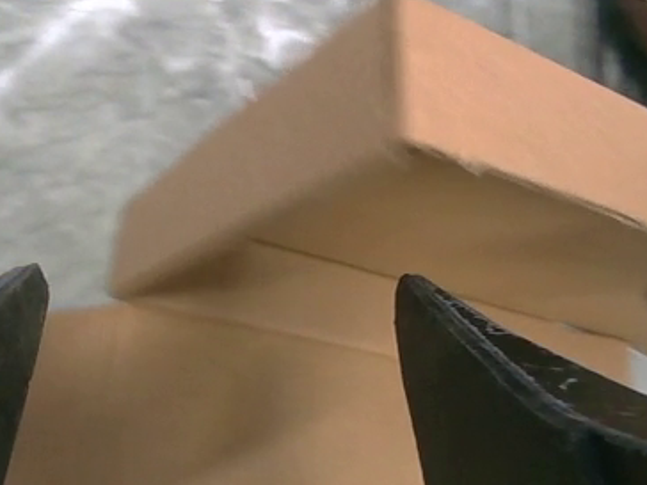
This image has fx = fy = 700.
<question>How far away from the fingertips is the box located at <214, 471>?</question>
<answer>8.6 cm</answer>
